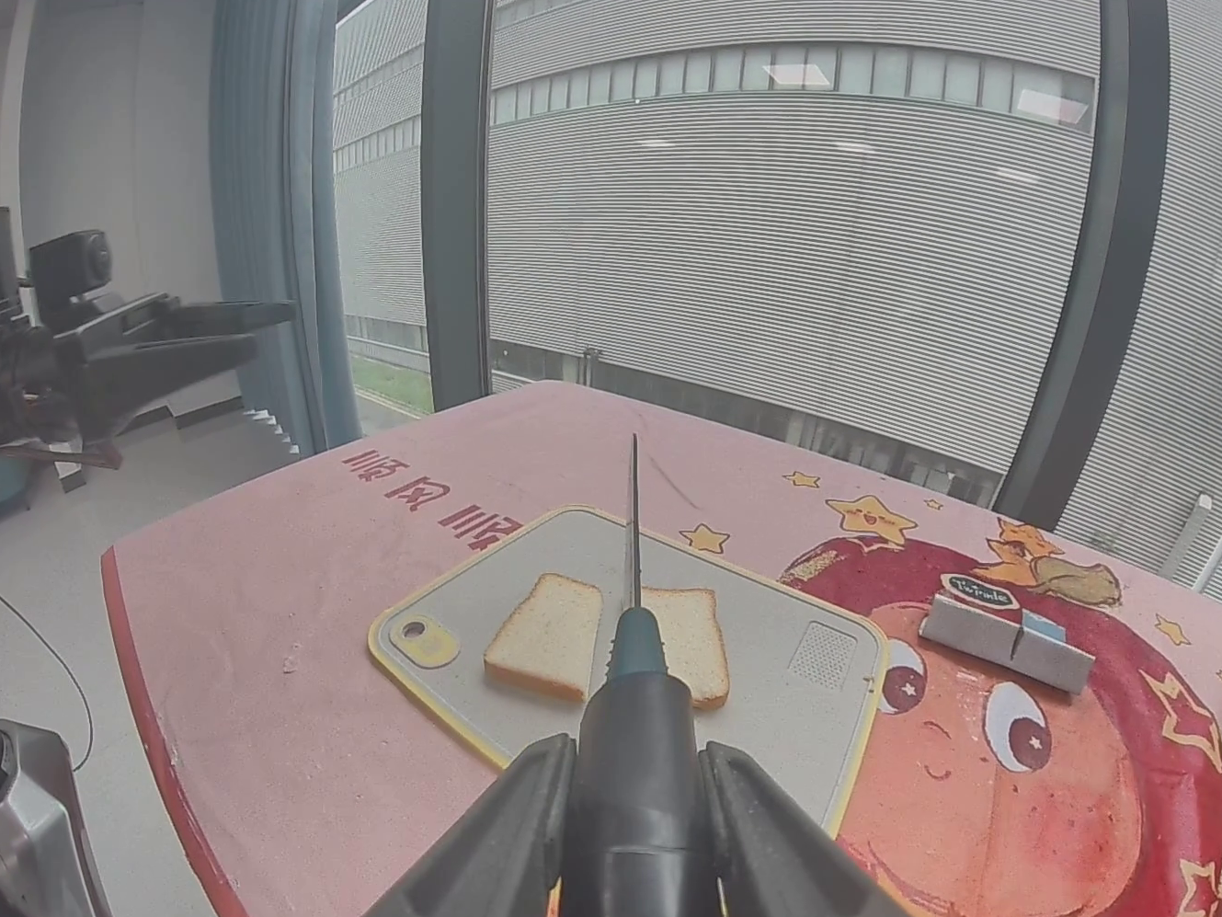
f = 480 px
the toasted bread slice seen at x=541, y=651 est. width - 5.0 cm
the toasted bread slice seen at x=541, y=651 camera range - 23.6 cm
